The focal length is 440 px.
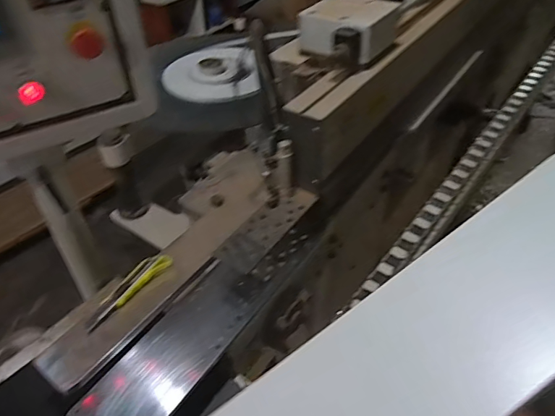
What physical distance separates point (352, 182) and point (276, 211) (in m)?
0.202

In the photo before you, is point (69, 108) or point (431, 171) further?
point (431, 171)

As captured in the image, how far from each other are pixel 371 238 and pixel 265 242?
23.11 inches

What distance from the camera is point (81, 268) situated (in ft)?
2.769

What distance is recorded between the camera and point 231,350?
0.790 m

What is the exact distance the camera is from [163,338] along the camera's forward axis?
2.422 ft

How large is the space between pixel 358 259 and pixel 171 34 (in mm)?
1942

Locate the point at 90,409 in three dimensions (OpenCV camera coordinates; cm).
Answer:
(-27.4, 29.4, 64.3)

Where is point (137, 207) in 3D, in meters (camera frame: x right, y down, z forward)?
(-0.447, -0.002, 1.372)

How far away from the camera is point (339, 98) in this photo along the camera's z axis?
2.799ft

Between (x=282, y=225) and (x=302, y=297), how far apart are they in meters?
0.162

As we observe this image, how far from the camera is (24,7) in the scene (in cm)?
51.5

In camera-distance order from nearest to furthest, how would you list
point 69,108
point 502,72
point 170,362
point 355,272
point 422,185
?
point 69,108 → point 170,362 → point 355,272 → point 422,185 → point 502,72

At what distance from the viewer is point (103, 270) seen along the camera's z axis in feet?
2.884

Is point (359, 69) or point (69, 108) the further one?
point (359, 69)

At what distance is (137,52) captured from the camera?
0.621 meters

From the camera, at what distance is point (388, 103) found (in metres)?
0.951

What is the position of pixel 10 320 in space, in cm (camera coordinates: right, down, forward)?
(-114.0, 48.2, 184.1)

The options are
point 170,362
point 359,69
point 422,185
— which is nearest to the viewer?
point 170,362

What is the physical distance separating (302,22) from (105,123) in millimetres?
450

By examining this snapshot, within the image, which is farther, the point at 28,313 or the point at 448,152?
the point at 28,313

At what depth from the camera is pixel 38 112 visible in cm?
59.9

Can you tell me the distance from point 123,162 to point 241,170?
433 millimetres
